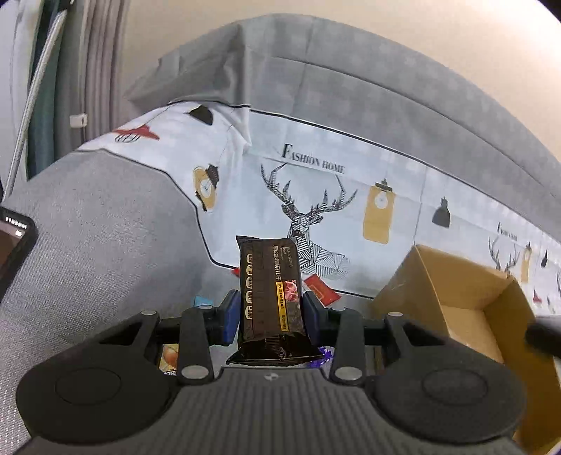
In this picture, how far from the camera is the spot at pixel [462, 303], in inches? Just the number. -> 15.2
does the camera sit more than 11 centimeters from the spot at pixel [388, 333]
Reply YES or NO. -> NO
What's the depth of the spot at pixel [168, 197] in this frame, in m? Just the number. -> 0.263
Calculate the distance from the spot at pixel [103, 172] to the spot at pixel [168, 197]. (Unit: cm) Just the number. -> 7.8
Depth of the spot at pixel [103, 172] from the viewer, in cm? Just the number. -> 21.7
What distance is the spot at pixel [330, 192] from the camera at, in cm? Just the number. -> 49.2
